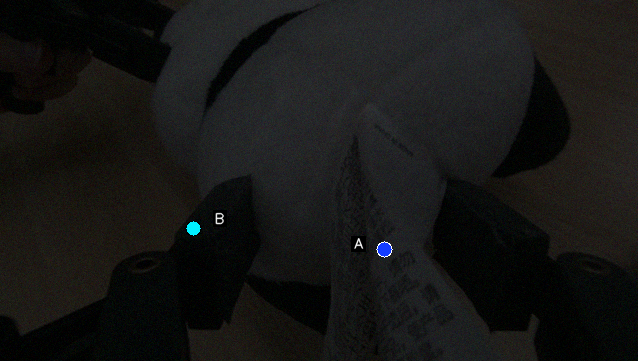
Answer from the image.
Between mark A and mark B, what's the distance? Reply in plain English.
Around 1.6 inches, point to point.
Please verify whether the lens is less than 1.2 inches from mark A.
no
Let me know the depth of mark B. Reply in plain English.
About 2.7 inches from the camera.
